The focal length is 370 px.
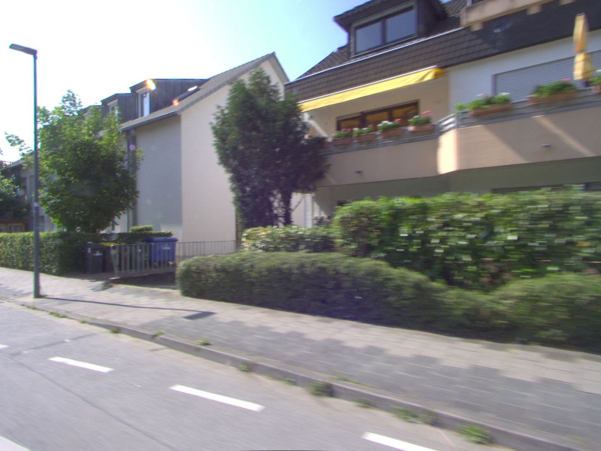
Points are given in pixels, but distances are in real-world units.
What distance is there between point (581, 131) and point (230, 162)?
8313mm

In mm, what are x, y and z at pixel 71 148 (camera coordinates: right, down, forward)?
(-8573, -2767, 13440)

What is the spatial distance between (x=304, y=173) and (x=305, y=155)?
1.72 m

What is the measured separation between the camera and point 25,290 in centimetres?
998

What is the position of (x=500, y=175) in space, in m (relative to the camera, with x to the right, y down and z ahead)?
(5.06, -1.22, 9.63)

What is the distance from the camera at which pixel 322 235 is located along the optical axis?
7848 mm

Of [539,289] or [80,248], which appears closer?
[539,289]

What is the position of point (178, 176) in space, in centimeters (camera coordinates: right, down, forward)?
(-561, -219, 1679)

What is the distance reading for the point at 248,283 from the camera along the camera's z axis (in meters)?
7.23

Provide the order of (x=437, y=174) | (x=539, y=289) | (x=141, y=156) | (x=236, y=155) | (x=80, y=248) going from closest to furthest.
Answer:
1. (x=539, y=289)
2. (x=437, y=174)
3. (x=236, y=155)
4. (x=80, y=248)
5. (x=141, y=156)

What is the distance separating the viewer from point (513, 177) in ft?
31.1

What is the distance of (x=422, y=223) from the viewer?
625 centimetres

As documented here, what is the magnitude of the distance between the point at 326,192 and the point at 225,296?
654cm

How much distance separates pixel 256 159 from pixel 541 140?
6.25 meters

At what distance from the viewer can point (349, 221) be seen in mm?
7026

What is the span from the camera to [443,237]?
6.03 meters

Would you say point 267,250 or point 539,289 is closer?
point 539,289

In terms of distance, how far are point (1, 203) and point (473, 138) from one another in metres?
30.7

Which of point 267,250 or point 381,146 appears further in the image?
point 381,146

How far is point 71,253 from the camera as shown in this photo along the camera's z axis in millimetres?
12809

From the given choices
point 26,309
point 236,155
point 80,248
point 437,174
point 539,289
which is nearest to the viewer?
point 539,289

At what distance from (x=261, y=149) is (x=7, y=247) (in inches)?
550

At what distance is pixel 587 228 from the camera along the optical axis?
197 inches
